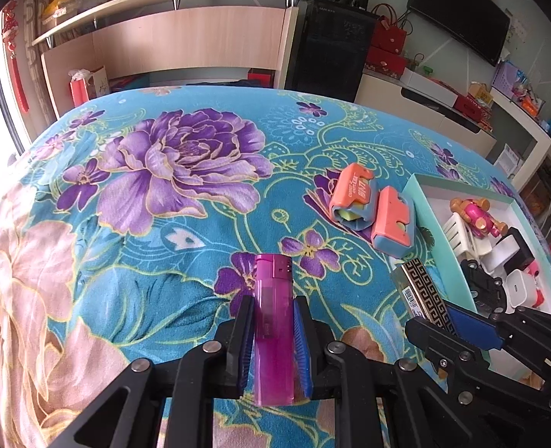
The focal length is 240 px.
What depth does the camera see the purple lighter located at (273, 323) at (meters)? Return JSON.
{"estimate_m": 0.111}
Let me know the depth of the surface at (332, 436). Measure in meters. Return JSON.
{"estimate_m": 0.090}
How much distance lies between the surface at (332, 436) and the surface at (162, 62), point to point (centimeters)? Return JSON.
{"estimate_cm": 163.4}
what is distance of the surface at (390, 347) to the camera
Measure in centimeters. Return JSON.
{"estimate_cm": 13.0}
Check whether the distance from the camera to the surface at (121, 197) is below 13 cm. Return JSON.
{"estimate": false}
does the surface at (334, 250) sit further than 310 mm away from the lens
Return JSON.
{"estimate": false}
